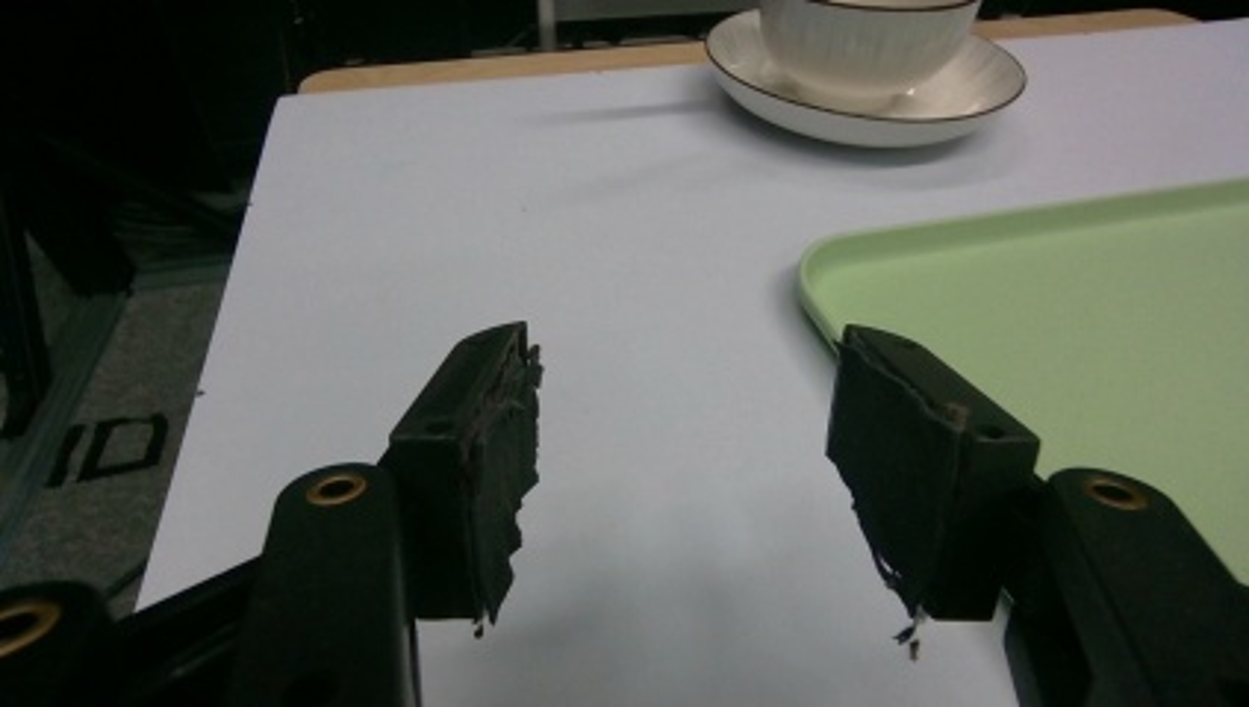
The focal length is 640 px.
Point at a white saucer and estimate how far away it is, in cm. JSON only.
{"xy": [899, 125], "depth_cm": 31.1}
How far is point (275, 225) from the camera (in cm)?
28.6
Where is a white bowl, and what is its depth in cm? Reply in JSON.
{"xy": [855, 51], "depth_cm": 32.8}
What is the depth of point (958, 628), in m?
0.16
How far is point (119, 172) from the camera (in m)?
1.08
